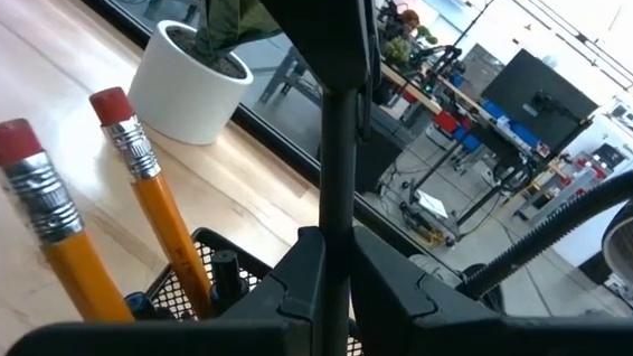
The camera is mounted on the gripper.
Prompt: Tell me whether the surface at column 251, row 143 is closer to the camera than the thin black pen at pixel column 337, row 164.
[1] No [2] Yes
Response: 1

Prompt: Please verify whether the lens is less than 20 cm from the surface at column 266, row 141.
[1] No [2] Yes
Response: 1

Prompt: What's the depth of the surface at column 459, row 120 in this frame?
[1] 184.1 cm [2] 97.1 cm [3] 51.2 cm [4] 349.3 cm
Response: 4

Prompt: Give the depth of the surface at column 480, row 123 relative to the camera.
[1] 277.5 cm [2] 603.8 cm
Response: 1

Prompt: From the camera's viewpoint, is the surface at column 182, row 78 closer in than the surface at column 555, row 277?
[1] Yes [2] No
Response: 1

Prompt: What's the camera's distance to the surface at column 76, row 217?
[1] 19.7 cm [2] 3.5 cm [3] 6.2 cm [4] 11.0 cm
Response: 3

